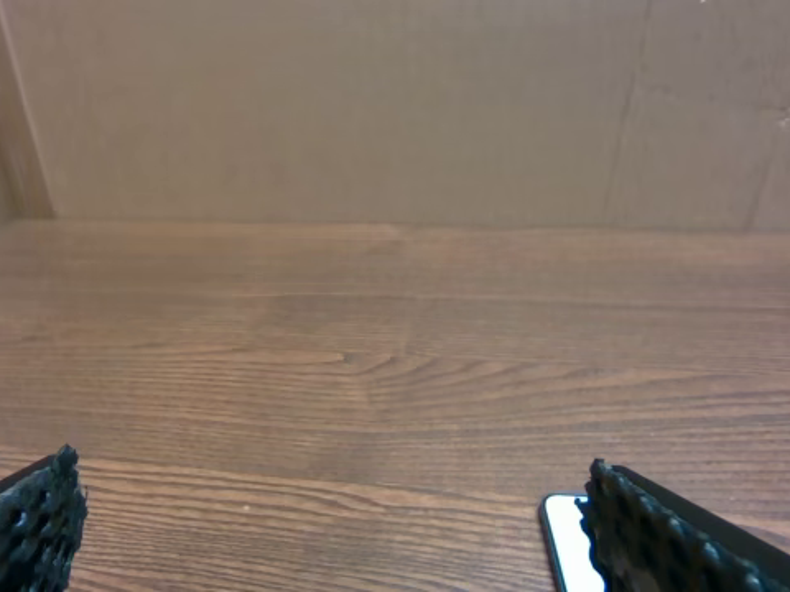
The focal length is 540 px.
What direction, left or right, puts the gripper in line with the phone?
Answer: Right.
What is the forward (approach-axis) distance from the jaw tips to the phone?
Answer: Roughly 10.6 cm.
